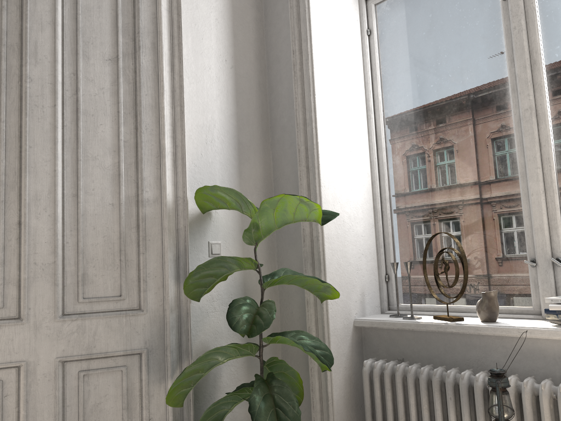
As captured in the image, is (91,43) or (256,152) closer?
(91,43)

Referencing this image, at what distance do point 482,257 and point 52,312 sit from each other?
2.03 m

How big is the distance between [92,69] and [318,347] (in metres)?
1.65

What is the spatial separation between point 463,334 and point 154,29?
2.08 m

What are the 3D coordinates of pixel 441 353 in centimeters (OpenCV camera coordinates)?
(77, 66, 232)

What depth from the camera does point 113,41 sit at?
2.34 meters

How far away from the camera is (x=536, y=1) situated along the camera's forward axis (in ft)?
7.53

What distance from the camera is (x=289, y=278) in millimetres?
2210

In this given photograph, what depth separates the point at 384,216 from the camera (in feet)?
9.30

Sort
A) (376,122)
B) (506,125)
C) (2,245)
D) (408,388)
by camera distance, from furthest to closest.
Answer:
(376,122) > (506,125) > (408,388) > (2,245)

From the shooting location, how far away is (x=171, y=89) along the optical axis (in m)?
2.40

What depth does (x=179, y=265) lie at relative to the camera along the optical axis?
231 centimetres

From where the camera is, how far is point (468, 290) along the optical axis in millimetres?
2475

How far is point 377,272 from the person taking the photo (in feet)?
9.21

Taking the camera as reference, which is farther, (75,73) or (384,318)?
(384,318)

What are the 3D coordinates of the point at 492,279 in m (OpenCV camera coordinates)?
(1.04, 0.32, 2.39)

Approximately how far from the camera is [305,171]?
2603 mm

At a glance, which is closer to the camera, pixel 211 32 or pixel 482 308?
pixel 482 308

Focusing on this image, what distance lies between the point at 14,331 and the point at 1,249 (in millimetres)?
350

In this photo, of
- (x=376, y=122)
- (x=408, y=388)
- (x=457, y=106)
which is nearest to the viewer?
(x=408, y=388)

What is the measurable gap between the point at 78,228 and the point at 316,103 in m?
1.35

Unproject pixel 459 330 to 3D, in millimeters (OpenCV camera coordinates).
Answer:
(805, 522, 2186)

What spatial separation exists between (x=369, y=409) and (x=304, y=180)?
120 centimetres
